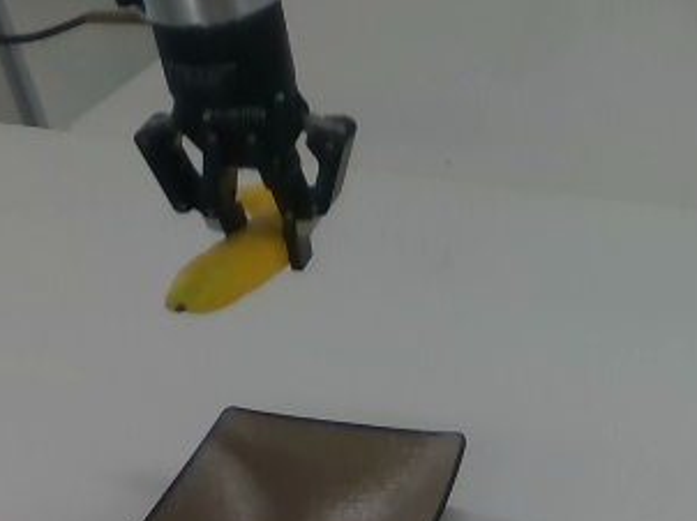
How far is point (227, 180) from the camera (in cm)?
86.6
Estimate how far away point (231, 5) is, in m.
0.769
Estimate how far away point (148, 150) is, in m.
0.861
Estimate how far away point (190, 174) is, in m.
0.888
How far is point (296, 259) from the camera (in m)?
0.884
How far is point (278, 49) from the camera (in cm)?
81.2
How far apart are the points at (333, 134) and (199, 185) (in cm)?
11.4
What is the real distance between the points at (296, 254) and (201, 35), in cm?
15.9
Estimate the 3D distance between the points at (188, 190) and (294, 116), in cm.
9.4
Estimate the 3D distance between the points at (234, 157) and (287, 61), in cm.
7.1
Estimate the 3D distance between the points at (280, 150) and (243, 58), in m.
0.070
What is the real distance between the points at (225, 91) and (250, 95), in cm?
1.5
